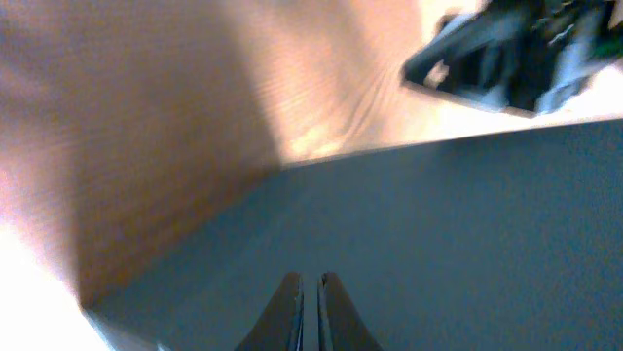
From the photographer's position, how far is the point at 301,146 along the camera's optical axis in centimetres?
35.5

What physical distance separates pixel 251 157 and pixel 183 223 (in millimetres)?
89

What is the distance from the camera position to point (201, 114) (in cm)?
25.4

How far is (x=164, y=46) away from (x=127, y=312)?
182mm

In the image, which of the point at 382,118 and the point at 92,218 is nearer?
the point at 92,218

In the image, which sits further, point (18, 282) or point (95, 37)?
point (95, 37)

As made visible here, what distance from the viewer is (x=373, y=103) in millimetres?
511

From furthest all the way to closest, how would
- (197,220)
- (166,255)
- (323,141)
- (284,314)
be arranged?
(323,141)
(197,220)
(166,255)
(284,314)

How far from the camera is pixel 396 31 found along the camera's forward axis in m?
0.62

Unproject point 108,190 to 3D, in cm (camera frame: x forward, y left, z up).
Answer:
(19.6, 12.9, -0.9)

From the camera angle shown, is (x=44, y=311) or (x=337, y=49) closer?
(x=44, y=311)

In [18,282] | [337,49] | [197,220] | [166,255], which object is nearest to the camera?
[18,282]

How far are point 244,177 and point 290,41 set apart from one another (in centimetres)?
17.1

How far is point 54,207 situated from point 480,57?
272 millimetres

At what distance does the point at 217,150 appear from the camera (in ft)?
0.86

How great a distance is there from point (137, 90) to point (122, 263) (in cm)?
11.5

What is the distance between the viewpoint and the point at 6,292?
0.512ft

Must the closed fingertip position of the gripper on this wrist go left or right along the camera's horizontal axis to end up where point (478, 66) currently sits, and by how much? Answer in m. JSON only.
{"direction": "right", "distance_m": 0.108}

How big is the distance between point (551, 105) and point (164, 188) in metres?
0.26

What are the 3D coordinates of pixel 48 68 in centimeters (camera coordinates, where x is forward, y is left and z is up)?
(17.6, 15.0, 6.0)

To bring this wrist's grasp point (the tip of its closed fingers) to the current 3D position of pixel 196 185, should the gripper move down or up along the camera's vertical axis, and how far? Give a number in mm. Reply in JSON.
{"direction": "up", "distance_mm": 26}

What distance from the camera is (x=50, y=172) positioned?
0.17m

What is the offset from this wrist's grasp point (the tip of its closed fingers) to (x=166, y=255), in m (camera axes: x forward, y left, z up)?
(0.123, 0.101, -0.022)

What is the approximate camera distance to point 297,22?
14.41 inches

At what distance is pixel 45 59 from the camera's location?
0.17m

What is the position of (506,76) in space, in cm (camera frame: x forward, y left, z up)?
(20.7, -12.7, 6.5)

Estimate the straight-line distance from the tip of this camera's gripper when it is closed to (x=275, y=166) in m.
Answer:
0.23
